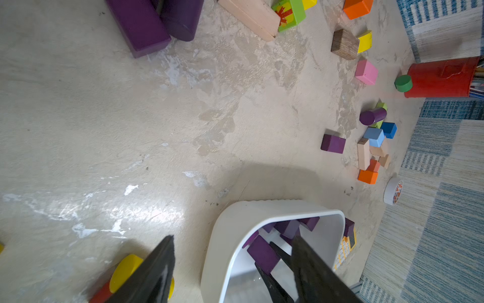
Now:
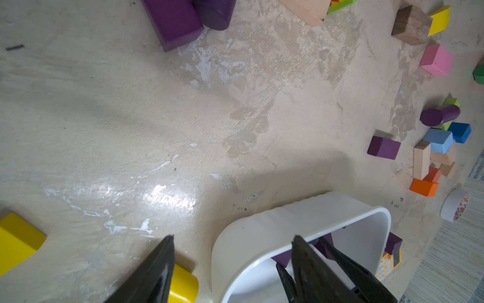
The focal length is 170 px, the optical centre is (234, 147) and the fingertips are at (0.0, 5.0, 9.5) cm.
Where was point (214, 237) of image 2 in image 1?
[188, 233]
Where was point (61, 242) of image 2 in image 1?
[22, 251]
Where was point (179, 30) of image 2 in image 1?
[148, 39]
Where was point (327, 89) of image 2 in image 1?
[283, 94]
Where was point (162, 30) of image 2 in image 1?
[132, 38]
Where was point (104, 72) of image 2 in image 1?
[73, 75]
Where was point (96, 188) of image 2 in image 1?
[63, 191]
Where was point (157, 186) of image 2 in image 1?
[129, 185]
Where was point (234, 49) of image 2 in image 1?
[200, 57]
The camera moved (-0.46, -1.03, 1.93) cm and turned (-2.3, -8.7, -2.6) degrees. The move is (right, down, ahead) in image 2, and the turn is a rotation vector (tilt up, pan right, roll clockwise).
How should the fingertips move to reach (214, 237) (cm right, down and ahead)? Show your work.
Match in image 1: (188, 233)
Lens distortion: small
With the camera's turn undone = (188, 233) rotated by (2.3, 8.7, 2.6) degrees = (212, 221)
Parallax in y = 221 - 237 = -16 px
Pixels from centre = 221 - 147 = 74 px
Depth = (focal length * move down - pixels from centre * move ahead) / parallax = (170 * (-1.03) - 74 * 1.93) / (-16) = (-175.1 - 142.82) / (-16) = -317.92 / (-16) = 19.9 cm
Right of the camera ~ -2.3 cm
Down from the camera ~ 9.9 cm
Offset = (right, down, depth) - fingertips = (-2.3, 9.9, 19.9) - (0.0, 5.0, 9.5) = (-2.3, 4.9, 10.4) cm
Between the fingers? no
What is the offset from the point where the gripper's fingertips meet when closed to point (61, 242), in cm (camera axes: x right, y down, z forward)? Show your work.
Match in image 1: (22, 251)
Lens distortion: small
With the camera's turn undone = (22, 251) rotated by (2.3, 8.7, 2.6) degrees = (78, 220)
Parallax in y = 220 - 242 = -22 px
Pixels from centre = 220 - 147 = 73 px
Depth = (focal length * move down - pixels from centre * move ahead) / parallax = (170 * (-1.03) - 73 * 1.93) / (-22) = (-175.1 - 140.89) / (-22) = -315.99 / (-22) = 14.4 cm
Right of the camera ~ -14.7 cm
Down from the camera ~ 7.6 cm
Offset = (right, down, depth) - fingertips = (-14.7, 7.6, 14.4) - (0.0, 5.0, 9.5) = (-14.7, 2.6, 4.9) cm
Between the fingers? no
